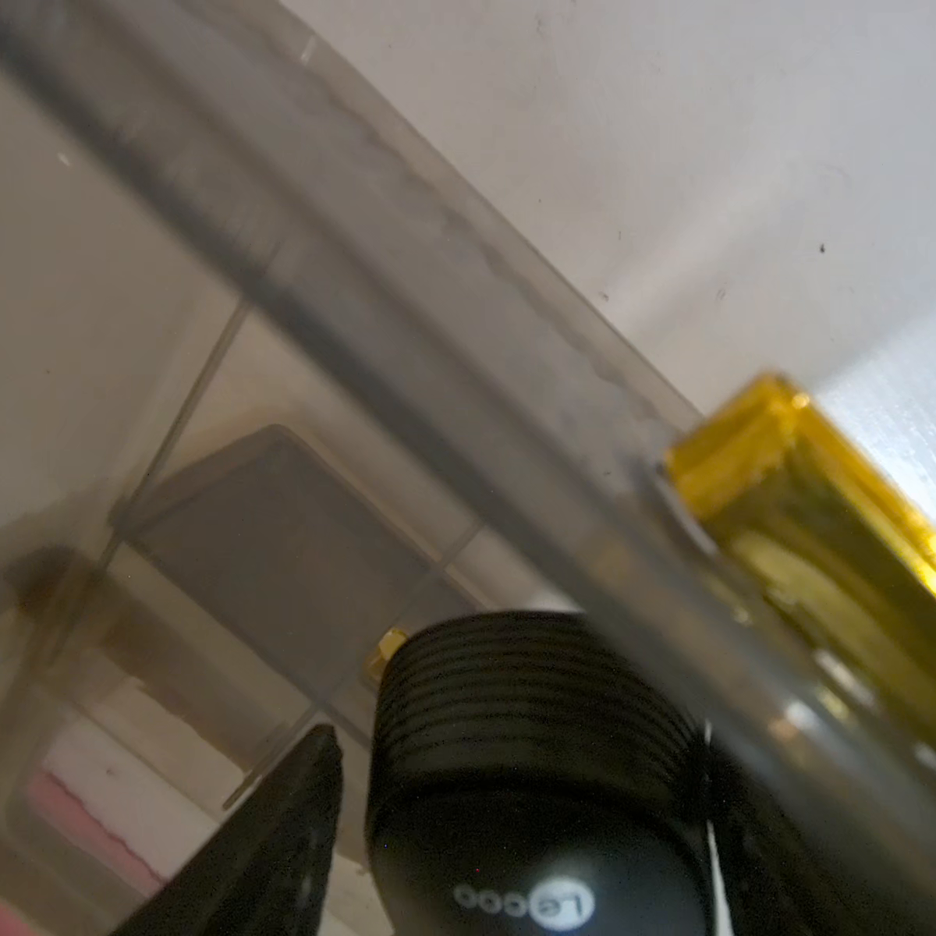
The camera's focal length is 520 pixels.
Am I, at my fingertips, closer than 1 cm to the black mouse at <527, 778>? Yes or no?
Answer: no
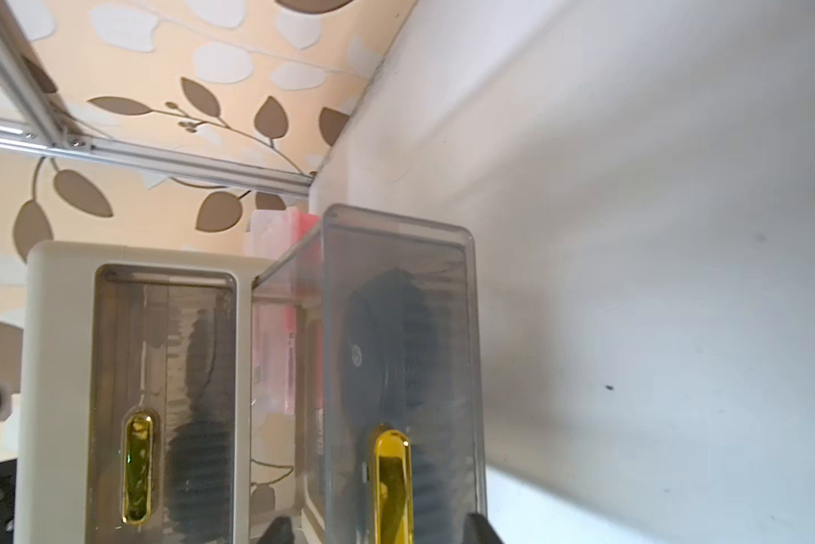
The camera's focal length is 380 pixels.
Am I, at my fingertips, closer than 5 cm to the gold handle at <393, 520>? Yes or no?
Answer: yes
